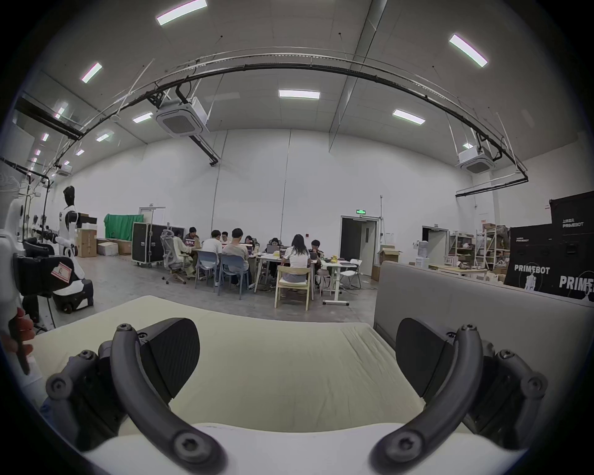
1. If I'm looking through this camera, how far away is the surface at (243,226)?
Approximately 6.01m
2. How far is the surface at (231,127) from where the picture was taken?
Approximately 5.97m
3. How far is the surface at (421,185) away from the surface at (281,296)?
Approximately 7.33m
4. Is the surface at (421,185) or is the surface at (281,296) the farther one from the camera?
The surface at (421,185)
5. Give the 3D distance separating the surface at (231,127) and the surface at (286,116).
Approximately 2.36m
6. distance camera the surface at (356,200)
Approximately 6.18m
